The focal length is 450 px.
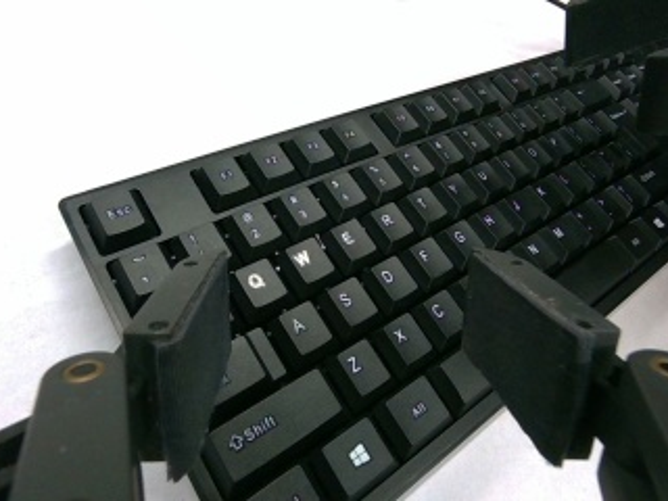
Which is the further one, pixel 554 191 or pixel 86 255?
pixel 554 191

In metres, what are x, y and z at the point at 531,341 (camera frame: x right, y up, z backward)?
(0.034, -0.016, -0.081)

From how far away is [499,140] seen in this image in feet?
0.699

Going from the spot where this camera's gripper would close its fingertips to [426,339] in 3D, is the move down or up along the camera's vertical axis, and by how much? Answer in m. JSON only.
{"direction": "down", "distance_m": 0.022}

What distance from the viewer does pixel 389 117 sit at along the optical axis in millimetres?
197

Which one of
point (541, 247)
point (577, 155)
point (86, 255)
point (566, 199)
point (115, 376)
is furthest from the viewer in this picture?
point (577, 155)

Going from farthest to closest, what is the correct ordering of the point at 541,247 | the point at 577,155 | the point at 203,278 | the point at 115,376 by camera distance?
the point at 577,155 > the point at 541,247 > the point at 203,278 > the point at 115,376

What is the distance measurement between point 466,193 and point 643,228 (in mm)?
95

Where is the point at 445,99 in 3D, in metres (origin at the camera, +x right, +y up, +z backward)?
(0.053, 0.072, -0.217)

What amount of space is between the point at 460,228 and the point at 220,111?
0.381 feet

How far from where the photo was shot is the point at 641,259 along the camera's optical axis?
0.206 meters

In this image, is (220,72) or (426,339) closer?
(426,339)

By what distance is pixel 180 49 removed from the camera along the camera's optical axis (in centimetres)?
21.5

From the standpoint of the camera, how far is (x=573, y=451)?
0.242 feet

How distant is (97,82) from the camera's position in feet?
0.621

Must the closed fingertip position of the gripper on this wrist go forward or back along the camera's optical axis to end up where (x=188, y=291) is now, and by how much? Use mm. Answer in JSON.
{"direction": "back", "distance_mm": 34}

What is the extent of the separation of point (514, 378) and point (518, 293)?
0.053 feet

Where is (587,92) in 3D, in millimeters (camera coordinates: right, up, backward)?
(142, 89, -260)

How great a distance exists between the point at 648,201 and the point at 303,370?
0.197 meters

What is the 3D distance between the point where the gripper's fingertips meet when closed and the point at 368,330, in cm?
4.1

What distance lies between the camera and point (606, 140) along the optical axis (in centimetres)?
24.7

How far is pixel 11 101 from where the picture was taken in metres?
0.172

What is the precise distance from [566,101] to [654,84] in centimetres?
13.4

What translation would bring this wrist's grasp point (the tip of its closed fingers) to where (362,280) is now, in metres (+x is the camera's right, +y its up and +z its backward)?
(0.005, -0.003, -0.045)

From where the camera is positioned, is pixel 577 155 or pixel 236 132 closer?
pixel 236 132

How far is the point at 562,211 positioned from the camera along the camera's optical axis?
8.22 inches

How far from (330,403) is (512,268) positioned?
0.067m
